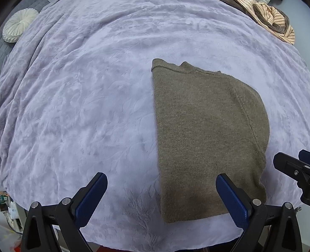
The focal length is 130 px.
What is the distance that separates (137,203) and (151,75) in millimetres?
266

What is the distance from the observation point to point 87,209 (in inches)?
2.55

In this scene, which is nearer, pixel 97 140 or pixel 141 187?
pixel 141 187

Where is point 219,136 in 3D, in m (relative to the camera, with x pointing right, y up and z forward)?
(0.103, -0.016, 0.189)

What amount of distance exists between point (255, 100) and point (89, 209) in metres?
0.300

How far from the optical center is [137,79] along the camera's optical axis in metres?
0.277

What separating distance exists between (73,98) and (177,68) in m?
0.263

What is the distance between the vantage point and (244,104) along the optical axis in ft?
0.650

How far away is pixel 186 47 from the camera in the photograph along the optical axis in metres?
0.290

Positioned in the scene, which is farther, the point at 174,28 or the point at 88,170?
the point at 174,28

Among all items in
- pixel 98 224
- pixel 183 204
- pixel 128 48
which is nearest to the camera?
pixel 183 204

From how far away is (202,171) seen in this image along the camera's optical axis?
17.9 cm

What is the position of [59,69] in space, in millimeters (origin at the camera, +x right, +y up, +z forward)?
(-307, 187, 303)

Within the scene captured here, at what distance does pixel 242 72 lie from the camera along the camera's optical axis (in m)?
0.261

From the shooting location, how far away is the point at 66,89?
0.289m

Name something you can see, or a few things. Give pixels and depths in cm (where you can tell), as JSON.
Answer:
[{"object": "round white pleated cushion", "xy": [19, 25]}, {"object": "lavender blanket", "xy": [85, 109], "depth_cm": 26.7}, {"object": "olive-brown knit sweater", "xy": [208, 136], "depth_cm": 19.0}]

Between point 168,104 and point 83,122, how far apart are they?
7.56 inches

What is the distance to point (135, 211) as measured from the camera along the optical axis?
201 mm
